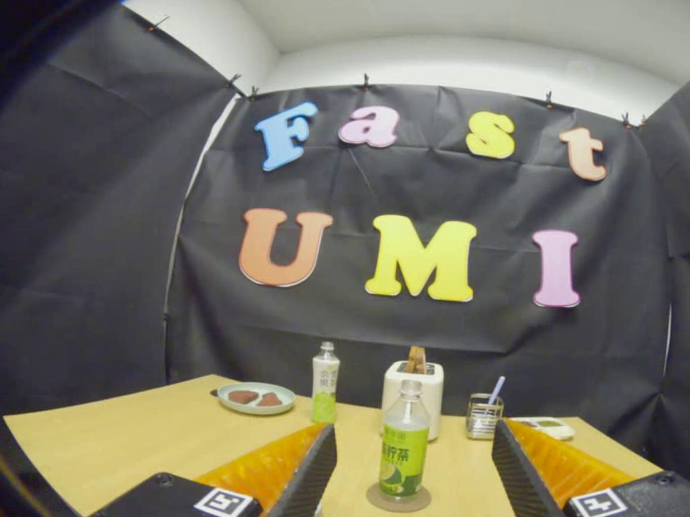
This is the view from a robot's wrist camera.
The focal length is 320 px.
From where the picture was taken, the light plate at (257, 398) is about seven hundred forty-four millimetres away.
The round coaster at (404, 505) has a depth from the camera of two hundred ninety-nine millimetres.
From the round coaster at (404, 505) to the light plate at (257, 398) it is five hundred forty-two millimetres.
Looking through the camera, the surface at (349, 93) is about one thousand two hundred ten millimetres away.
